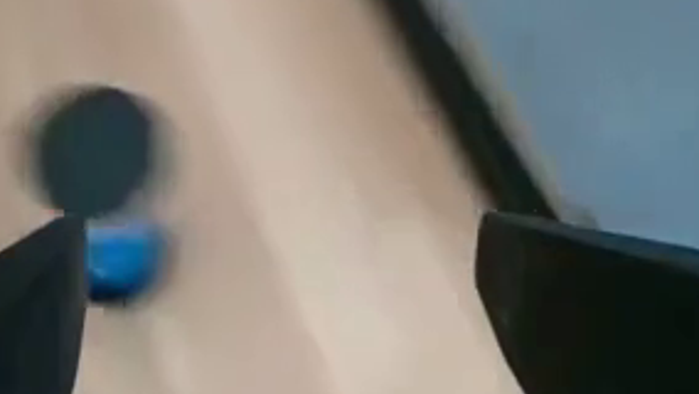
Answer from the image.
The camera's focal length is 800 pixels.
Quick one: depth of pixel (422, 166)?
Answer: 0.377 m
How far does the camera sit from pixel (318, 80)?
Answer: 0.386 m
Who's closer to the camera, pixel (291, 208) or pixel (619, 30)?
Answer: pixel (291, 208)
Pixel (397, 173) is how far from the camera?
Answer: 0.374 m
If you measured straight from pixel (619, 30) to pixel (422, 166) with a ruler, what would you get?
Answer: 1.311 m
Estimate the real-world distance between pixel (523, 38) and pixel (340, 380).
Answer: 1.280 m
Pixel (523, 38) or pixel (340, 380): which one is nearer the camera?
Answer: pixel (340, 380)
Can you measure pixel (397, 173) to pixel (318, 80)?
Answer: 0.059 m
